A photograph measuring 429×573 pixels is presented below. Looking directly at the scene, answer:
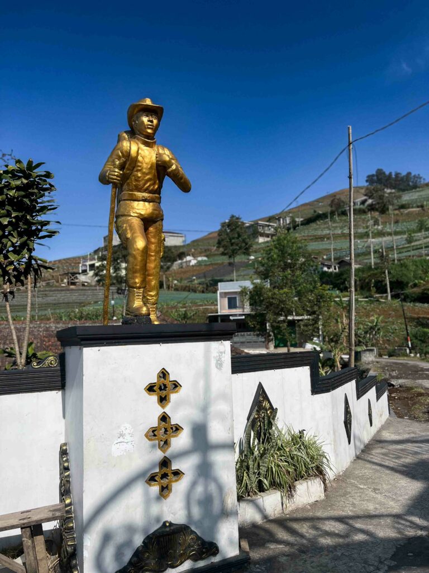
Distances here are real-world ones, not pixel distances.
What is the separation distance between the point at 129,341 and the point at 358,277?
171 feet

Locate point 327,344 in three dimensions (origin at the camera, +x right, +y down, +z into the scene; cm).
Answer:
(621, 321, 2473)

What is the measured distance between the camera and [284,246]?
30.3 meters

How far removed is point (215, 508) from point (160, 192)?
320cm

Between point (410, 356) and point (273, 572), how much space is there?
1076 inches

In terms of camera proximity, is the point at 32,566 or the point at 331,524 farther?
the point at 331,524

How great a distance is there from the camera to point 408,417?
41.9 feet

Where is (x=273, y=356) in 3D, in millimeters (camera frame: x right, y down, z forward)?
(799, 934, 6047)

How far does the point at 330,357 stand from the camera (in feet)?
79.3

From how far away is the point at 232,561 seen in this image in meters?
4.16

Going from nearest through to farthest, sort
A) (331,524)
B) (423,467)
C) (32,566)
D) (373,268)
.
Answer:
(32,566) < (331,524) < (423,467) < (373,268)

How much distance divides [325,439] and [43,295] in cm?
4654

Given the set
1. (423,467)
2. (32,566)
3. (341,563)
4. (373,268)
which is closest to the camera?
(32,566)

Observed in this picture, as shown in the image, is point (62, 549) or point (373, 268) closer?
point (62, 549)

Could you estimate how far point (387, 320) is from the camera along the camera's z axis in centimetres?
3703

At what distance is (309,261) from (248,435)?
25.3 metres

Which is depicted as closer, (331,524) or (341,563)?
(341,563)

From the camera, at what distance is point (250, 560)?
432 cm

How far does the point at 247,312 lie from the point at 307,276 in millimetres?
6928

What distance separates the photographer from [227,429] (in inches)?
171

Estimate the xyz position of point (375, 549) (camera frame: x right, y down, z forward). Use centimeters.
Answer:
(160, 261, 448)

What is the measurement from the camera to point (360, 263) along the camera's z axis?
6141cm

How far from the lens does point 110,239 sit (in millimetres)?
4500
